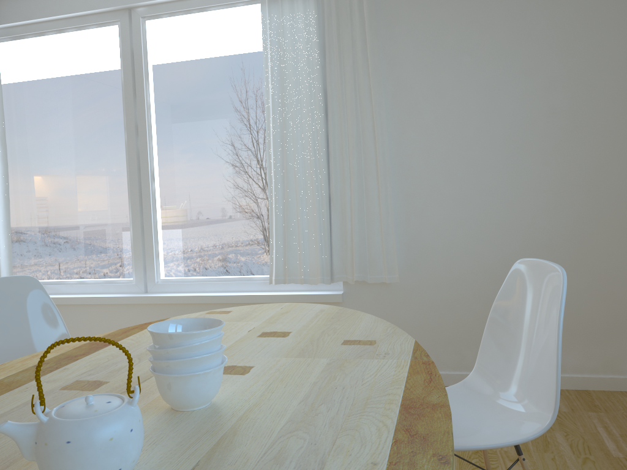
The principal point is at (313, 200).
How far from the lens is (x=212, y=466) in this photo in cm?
82

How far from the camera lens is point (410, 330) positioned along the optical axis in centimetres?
317

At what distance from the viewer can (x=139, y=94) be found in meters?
3.63

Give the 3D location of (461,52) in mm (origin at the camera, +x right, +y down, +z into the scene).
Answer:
(840, -837, 3066)

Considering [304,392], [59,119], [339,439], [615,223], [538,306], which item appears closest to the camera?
[339,439]

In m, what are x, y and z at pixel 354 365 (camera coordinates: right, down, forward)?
(0.09, 0.38, 1.26)

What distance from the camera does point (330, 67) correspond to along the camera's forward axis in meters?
3.17

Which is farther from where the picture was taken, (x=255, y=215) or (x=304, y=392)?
(x=255, y=215)

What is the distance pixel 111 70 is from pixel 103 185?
792 mm

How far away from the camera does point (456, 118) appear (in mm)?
3079

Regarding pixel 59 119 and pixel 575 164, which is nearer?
pixel 575 164

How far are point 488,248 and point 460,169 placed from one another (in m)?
0.47

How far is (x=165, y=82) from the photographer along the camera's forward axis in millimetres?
3620

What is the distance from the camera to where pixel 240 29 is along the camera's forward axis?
348cm

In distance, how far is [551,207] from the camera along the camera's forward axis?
2.97 metres

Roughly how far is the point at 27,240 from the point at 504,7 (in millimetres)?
3520

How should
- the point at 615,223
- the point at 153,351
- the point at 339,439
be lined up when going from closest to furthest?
the point at 339,439, the point at 153,351, the point at 615,223

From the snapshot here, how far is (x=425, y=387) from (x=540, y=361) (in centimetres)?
60

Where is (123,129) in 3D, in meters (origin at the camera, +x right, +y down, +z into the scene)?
(-1.29, -0.49, 3.70)

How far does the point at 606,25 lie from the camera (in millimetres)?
2883

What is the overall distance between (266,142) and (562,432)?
2179mm

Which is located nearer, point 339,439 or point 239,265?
point 339,439

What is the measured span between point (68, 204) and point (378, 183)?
7.28 feet
